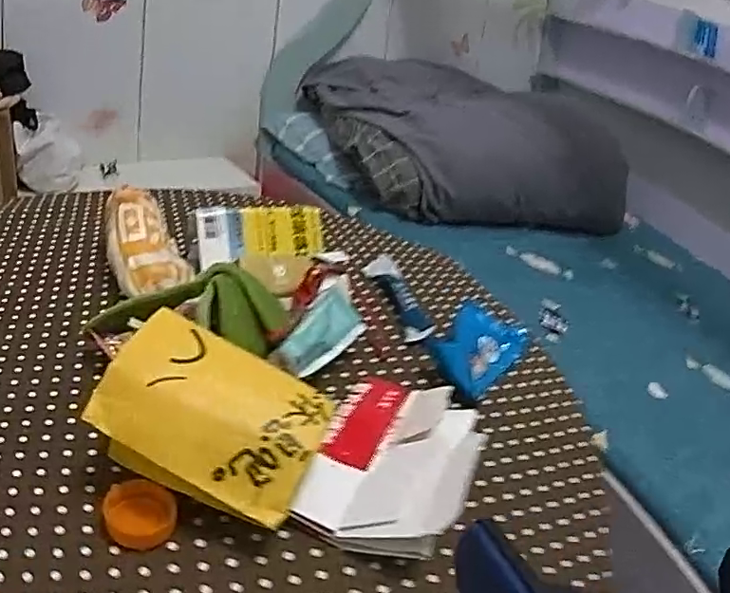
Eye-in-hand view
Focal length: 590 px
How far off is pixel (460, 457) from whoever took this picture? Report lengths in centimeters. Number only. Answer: 24.7
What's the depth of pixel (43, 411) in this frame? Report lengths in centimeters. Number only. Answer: 26.4
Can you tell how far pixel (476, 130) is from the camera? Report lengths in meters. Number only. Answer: 1.444
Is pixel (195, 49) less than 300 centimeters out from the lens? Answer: yes
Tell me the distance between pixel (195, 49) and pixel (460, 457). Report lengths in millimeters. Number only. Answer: 1629
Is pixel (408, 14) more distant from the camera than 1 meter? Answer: yes
